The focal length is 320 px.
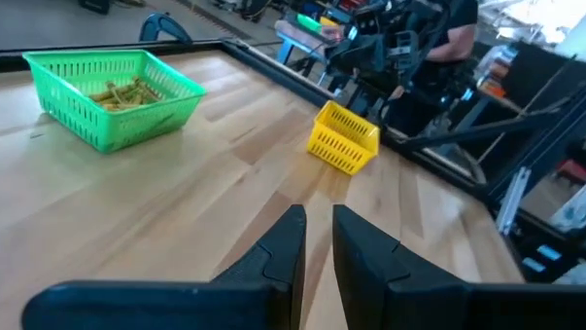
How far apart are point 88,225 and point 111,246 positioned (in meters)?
0.027

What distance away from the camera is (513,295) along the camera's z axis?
0.113ft

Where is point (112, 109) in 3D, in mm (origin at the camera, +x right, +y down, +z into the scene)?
(-186, -57, 322)

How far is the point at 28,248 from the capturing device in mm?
213

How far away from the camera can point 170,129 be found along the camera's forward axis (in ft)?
1.288

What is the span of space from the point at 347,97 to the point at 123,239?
659 mm

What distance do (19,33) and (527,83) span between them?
4.831 metres

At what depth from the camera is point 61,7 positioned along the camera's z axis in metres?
2.770

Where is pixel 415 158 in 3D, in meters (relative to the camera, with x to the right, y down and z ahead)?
(0.284, -0.016, 0.730)

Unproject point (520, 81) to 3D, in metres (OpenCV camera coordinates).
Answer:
(2.675, -0.984, 3.669)

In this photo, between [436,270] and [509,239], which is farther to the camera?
[509,239]

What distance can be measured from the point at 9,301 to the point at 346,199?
0.367m

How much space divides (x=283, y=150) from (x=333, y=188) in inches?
3.85

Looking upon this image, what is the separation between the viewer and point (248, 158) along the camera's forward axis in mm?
428

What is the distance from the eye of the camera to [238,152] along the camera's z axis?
17.01 inches

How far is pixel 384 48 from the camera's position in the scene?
51.4cm

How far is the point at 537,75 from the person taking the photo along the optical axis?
3571mm

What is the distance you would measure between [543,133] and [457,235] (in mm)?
332

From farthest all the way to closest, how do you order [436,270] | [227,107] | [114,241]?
[227,107], [114,241], [436,270]

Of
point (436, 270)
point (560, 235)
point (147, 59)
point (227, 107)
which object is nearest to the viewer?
point (436, 270)

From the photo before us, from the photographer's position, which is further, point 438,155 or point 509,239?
point 438,155

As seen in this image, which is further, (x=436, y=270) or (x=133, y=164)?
(x=133, y=164)

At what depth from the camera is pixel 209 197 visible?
0.334 meters
